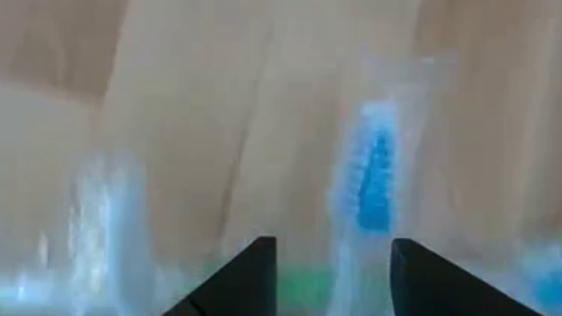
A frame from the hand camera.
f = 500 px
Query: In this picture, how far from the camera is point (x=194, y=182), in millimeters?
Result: approximately 147 millimeters
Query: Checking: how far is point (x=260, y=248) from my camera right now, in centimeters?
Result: approximately 9.8 centimeters
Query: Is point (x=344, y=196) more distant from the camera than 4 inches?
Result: yes
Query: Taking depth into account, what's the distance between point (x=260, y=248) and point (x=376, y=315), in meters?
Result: approximately 0.063 meters
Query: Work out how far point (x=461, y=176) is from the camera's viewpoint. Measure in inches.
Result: approximately 5.9 inches
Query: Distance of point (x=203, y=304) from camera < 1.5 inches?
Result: no
